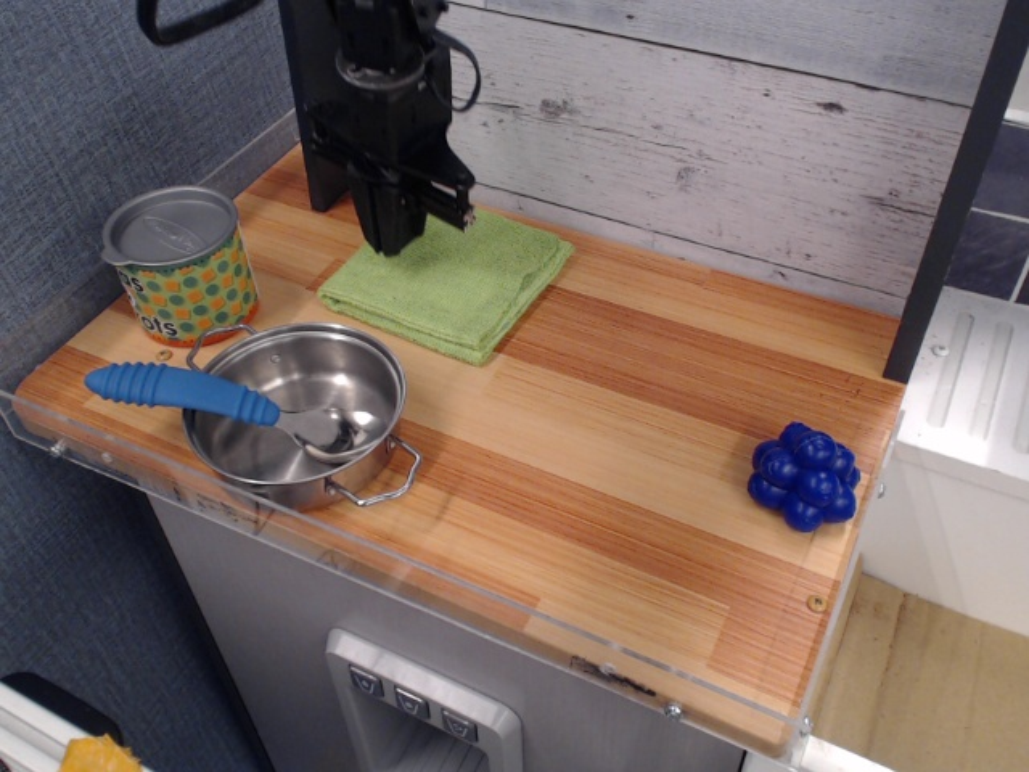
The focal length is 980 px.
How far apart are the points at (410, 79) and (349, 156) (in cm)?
7.6
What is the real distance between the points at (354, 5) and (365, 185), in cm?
9.9
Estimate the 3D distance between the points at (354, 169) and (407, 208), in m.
0.034
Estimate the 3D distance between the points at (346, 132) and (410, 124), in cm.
3.9
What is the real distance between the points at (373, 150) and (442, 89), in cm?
4.5
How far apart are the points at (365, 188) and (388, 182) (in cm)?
1.4
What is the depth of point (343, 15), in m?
0.425
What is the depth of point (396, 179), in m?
0.488
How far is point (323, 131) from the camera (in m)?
0.509
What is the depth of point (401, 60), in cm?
43.7
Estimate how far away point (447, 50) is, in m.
0.466
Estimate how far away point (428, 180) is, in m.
0.494
